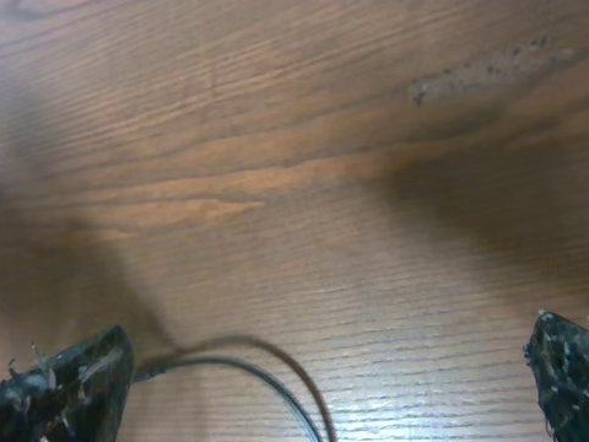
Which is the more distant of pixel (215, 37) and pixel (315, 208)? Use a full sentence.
Of the pair pixel (215, 37) and pixel (315, 208), the one farther out is pixel (215, 37).
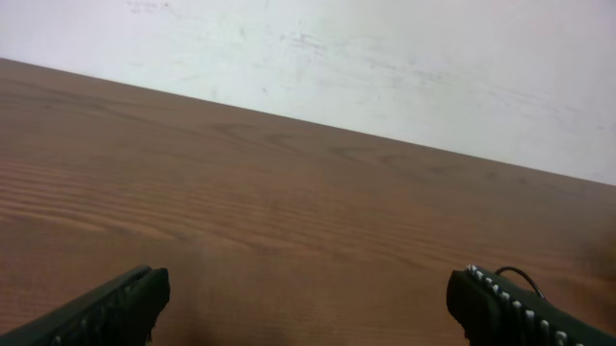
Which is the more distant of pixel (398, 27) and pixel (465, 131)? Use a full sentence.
Of the pair pixel (398, 27) and pixel (465, 131), the one farther out is pixel (465, 131).
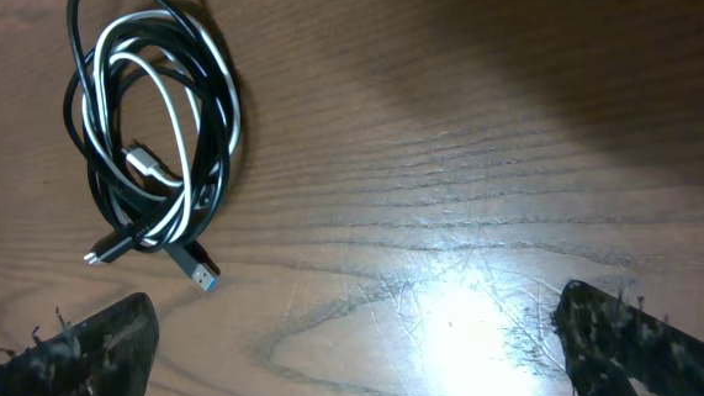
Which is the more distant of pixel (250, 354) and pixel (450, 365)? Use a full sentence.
Of the pair pixel (250, 354) and pixel (450, 365), the one farther out is pixel (250, 354).
